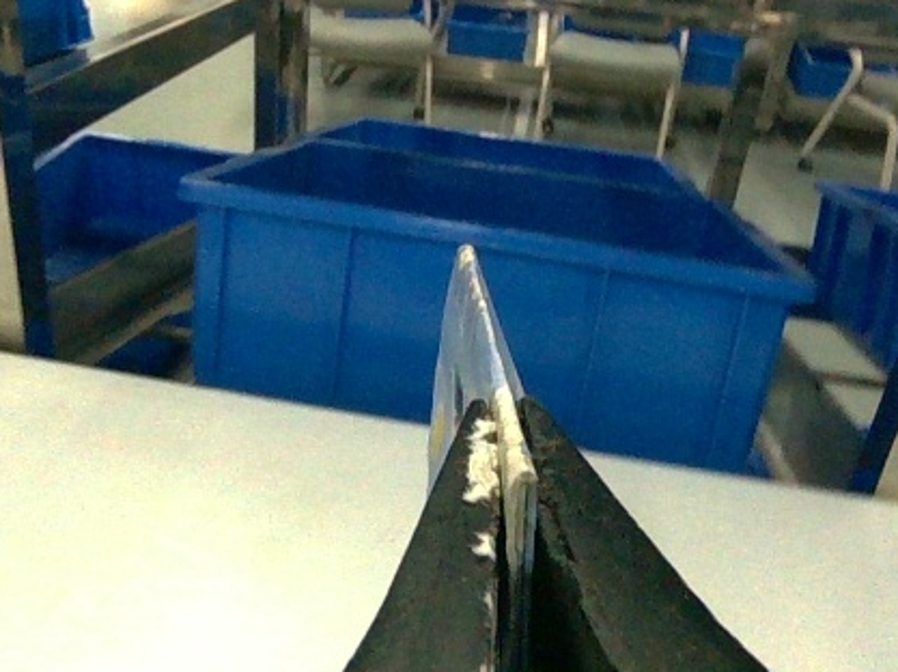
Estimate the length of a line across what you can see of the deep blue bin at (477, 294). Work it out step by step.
True size ~ 44.3 cm
Edges: (198, 250), (779, 343)
Size in the image = sqrt((779 - 198)**2 + (343 - 250)**2) = 588 px
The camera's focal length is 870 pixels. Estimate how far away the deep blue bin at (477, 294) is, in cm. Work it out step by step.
Distance from the camera = focal length * true size / size in the image = 870 * 44.3 / 588 = 65.5 cm
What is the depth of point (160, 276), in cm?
97.0
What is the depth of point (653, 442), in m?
0.661
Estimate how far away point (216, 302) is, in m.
0.690
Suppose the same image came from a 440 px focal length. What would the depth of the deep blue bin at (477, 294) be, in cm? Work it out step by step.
Distance from the camera = focal length * true size / size in the image = 440 * 44.3 / 588 = 33.1 cm
